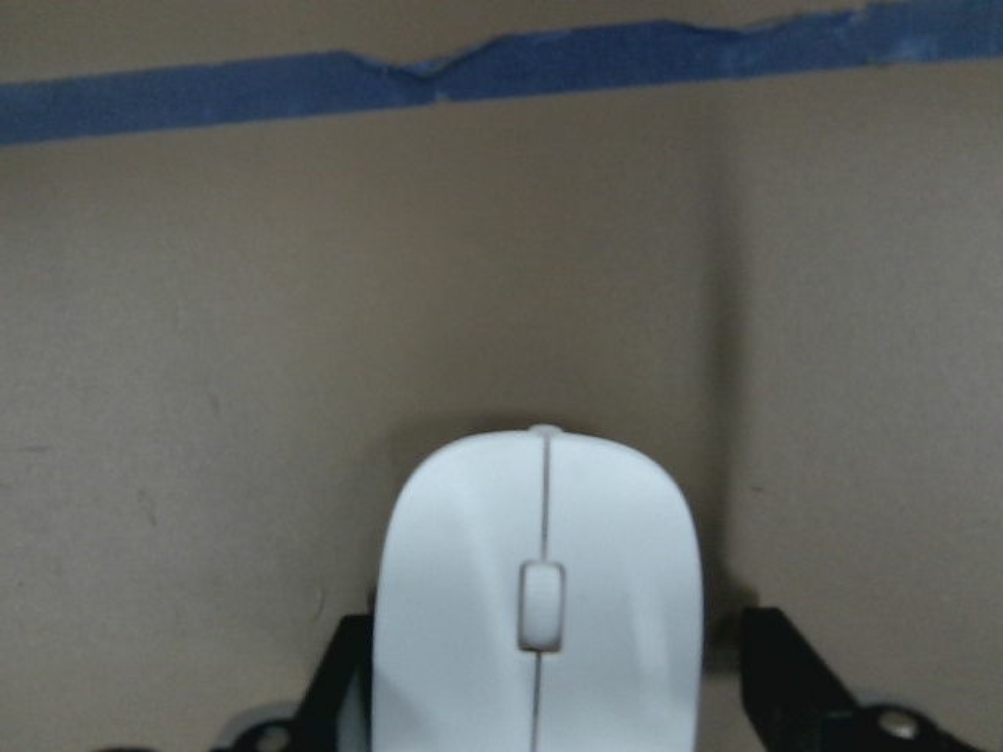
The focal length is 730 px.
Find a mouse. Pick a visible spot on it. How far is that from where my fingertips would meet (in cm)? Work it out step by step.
Where the fingertips would meet: pixel (558, 638), depth ≈ 16.0 cm
Mouse: pixel (538, 627), depth ≈ 13.2 cm
Forward = object depth − fingertip depth = 13.2 − 16.0 = -2.8 cm
Right of the fingertips ≈ -0.6 cm
Down from the fingertips ≈ -1.2 cm
Distance = √(forward² + right² + down²) = √((-2.8)² + (-0.6)² + (-1.2)²) = 3.1 cm
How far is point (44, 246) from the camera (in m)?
0.132
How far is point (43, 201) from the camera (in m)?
0.130
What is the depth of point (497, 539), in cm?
13.1
